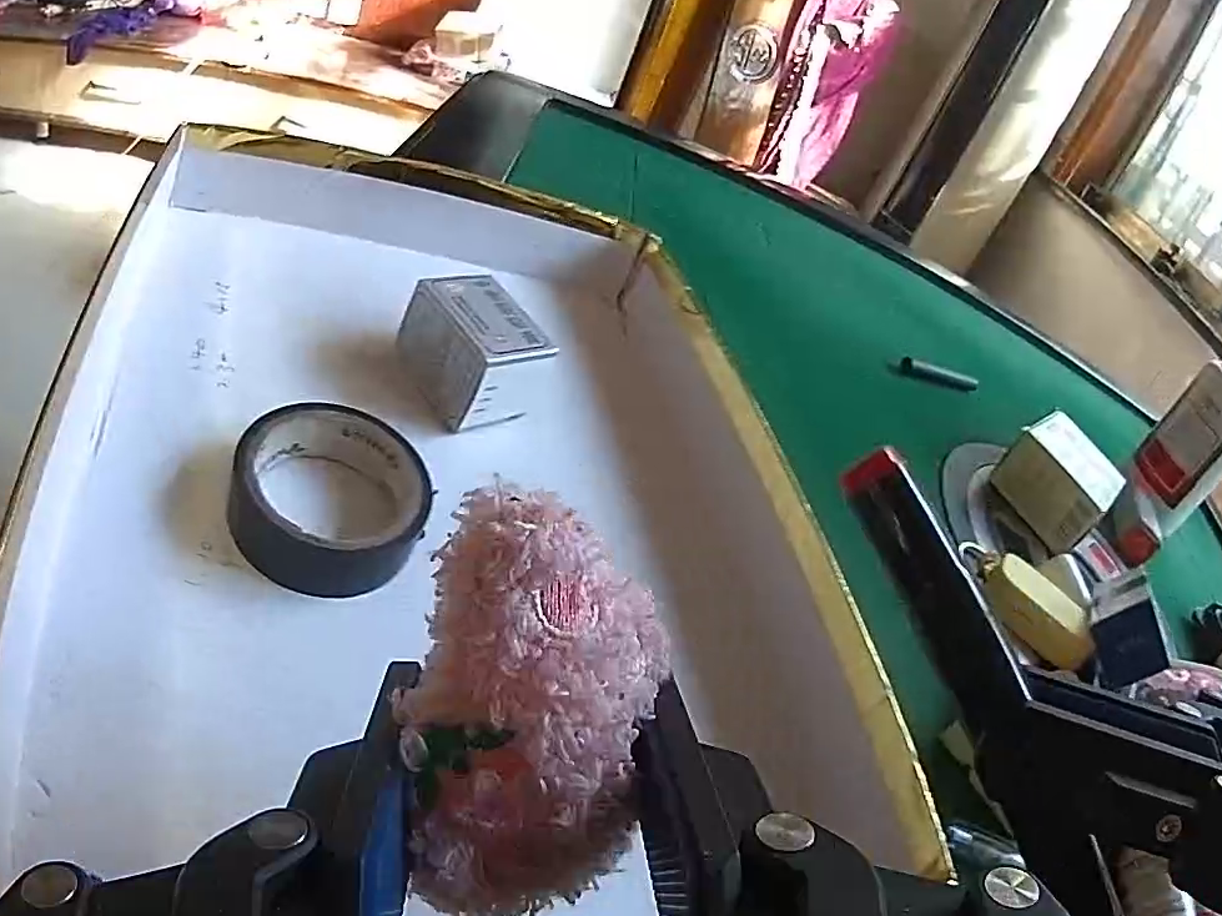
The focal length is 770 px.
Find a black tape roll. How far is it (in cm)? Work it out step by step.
Location: (350, 562)
Endpoints: (232, 468), (423, 532)
Span in the image = √((423 − 232)² + (532 − 468)²) = 201 px
Actual span ≈ 5.5 cm
Depth = focal length × actual span ÷ span in the image = 770 × 5.5 ÷ 201 = 21.1 cm
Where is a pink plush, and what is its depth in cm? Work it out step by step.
Location: (551, 652)
Endpoints: (414, 688), (631, 742)
Span in the image = √((631 − 414)² + (742 − 688)²) = 224 px
Actual span ≈ 2.8 cm
Depth = focal length × actual span ÷ span in the image = 770 × 2.8 ÷ 224 = 9.6 cm
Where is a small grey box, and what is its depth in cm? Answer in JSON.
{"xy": [474, 353], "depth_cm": 24.7}
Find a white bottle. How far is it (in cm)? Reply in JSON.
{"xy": [1175, 461], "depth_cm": 44.9}
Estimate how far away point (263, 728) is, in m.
0.170
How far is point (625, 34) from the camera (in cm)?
189.9
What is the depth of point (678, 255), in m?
0.464
